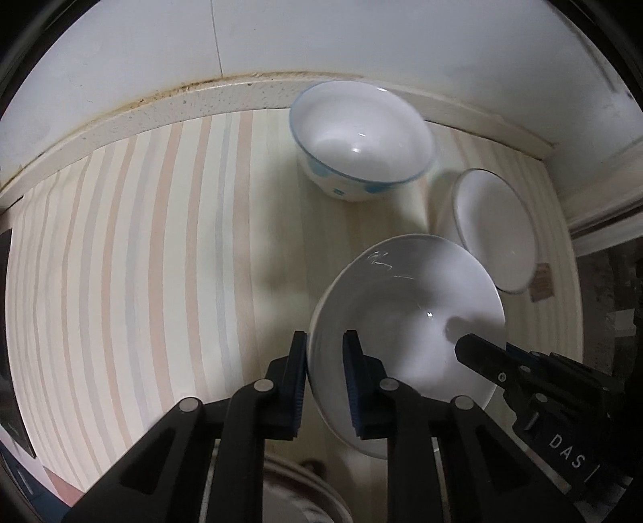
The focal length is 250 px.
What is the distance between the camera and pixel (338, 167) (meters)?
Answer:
0.237 meters.
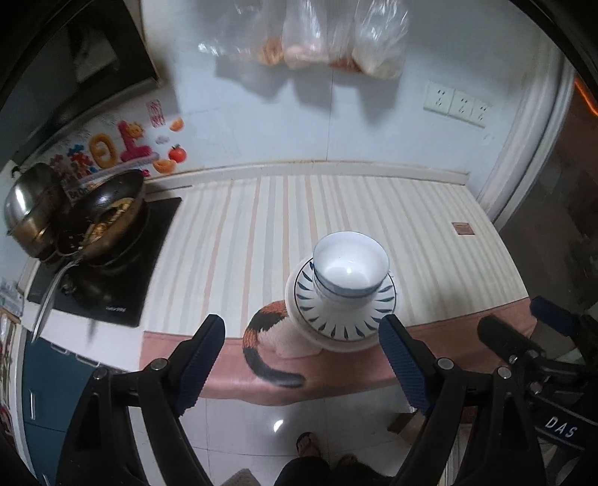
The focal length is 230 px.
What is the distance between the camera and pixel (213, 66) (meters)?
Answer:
0.412 meters.
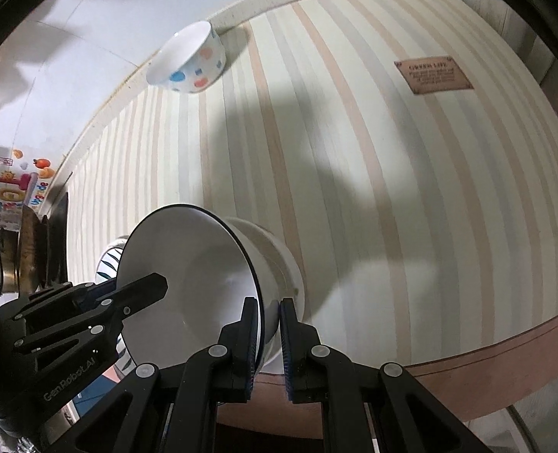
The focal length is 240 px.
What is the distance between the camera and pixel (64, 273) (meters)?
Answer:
0.470 meters.
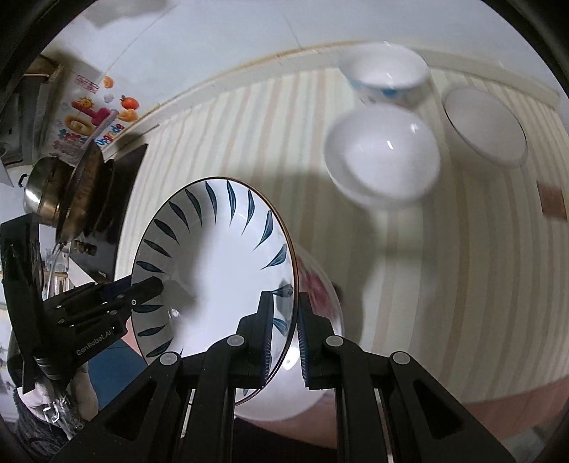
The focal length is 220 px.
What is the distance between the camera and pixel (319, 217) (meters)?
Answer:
0.251 meters.
